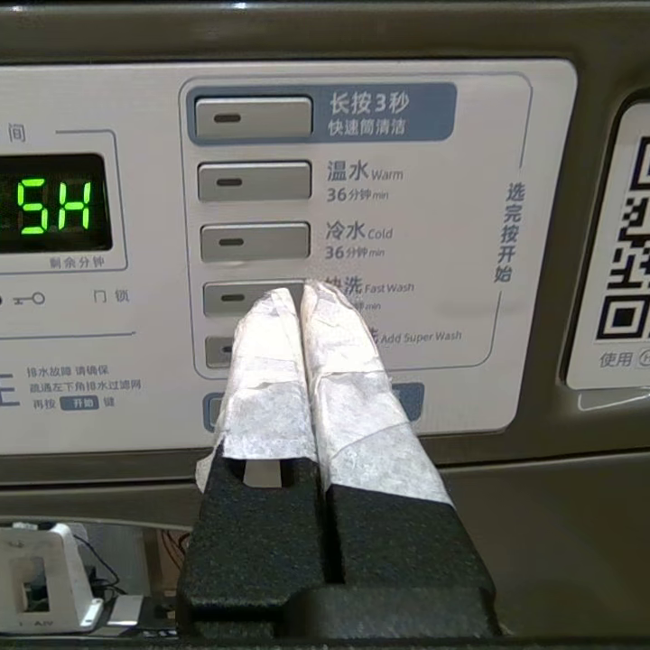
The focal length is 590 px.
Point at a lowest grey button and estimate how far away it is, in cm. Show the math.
Location: (233, 181)
Edges: (199, 183), (311, 179)
Span in the image = √((311 - 199)² + (183 - 179)²) = 112 px
Physical span ≈ 3.0 cm
Depth = focal length × physical span / span in the image = 590 × 3.0 / 112 = 15.8 cm
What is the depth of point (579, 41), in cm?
14.9
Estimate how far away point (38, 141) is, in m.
0.15
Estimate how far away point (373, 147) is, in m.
0.15
